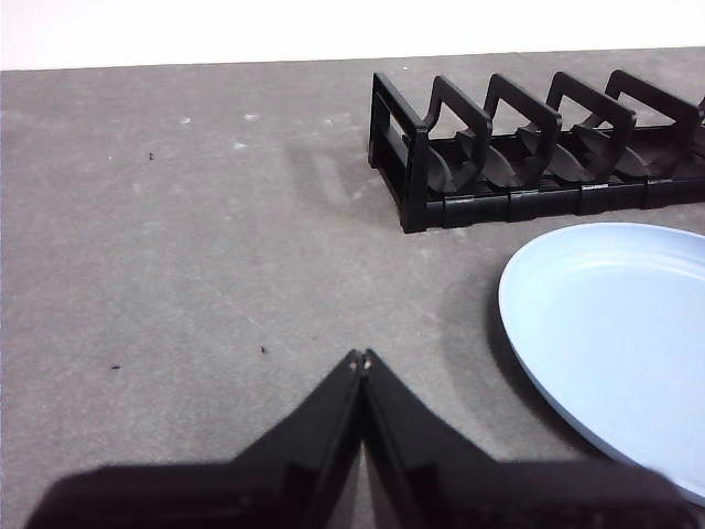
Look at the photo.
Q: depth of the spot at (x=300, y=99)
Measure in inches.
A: The spot at (x=300, y=99) appears at a camera distance of 22.1 inches.
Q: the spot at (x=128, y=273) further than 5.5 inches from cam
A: yes
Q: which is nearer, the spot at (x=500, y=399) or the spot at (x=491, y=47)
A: Looking at the spot at (x=500, y=399) and the spot at (x=491, y=47), the camera sits closer to the spot at (x=500, y=399).
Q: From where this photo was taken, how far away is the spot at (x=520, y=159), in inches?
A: In camera coordinates, the spot at (x=520, y=159) has a depth of 16.8 inches.
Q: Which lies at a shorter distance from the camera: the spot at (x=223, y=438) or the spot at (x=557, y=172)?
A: Comparing the spot at (x=223, y=438) and the spot at (x=557, y=172), the smaller distance from the camera belongs to the spot at (x=223, y=438).
